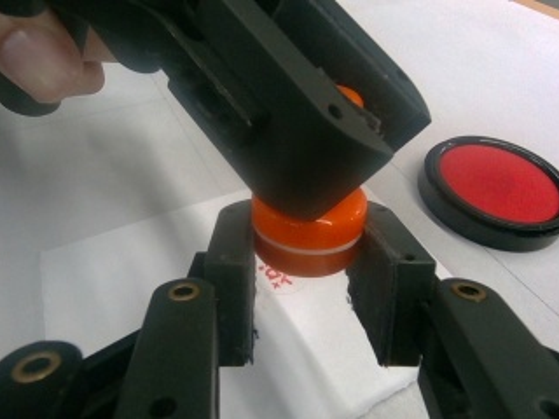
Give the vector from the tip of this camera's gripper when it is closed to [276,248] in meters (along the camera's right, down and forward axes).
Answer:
(-0.006, 0.001, -0.039)

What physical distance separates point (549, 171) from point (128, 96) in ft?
0.775

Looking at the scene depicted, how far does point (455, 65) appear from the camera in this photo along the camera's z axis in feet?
0.956

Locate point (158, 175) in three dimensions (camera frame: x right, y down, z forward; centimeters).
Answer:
(-6.1, -1.7, 18.8)

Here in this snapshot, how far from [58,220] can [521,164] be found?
0.731 ft

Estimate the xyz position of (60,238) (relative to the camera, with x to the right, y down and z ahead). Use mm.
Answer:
(-93, 12, 158)

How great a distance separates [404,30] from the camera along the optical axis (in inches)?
13.02

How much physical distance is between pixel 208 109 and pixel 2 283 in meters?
0.130

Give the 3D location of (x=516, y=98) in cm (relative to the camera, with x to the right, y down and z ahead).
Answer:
(16.2, -7.6, 26.3)

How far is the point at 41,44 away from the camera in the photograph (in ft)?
0.249

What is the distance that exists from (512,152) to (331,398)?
0.158 meters

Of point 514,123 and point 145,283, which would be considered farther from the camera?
point 514,123

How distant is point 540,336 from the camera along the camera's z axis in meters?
0.144

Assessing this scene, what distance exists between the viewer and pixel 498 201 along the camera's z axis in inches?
6.85

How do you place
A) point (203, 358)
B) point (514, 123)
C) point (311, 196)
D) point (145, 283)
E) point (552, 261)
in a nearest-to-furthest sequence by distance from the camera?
point (203, 358) → point (311, 196) → point (145, 283) → point (552, 261) → point (514, 123)

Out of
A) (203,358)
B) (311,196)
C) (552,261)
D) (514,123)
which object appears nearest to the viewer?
(203,358)

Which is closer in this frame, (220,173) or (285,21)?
(285,21)

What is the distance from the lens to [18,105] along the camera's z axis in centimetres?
14.1

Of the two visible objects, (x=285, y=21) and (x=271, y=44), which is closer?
(x=271, y=44)

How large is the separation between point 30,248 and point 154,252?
2.01 inches

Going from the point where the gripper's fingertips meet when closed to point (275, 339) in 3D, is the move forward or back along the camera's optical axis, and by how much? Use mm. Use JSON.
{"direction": "forward", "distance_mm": 22}

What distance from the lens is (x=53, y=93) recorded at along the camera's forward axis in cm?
8.1

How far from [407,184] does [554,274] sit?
73 mm

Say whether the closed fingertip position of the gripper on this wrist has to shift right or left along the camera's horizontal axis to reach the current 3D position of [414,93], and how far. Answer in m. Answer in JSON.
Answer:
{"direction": "right", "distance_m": 0.022}

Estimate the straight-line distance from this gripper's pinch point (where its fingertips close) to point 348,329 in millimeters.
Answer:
50

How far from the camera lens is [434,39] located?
0.322 metres

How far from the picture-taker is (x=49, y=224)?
0.533 feet
